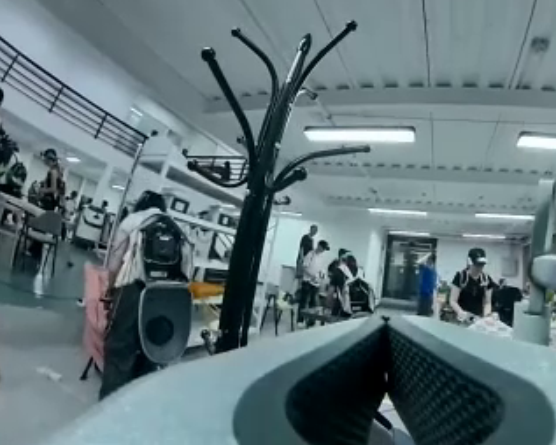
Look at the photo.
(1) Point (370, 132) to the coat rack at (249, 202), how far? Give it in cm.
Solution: 201
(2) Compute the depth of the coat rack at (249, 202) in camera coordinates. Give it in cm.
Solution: 47
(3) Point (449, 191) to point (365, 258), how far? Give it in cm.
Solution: 160
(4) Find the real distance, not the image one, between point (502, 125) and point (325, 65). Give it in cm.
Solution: 179
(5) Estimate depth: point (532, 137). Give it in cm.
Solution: 136
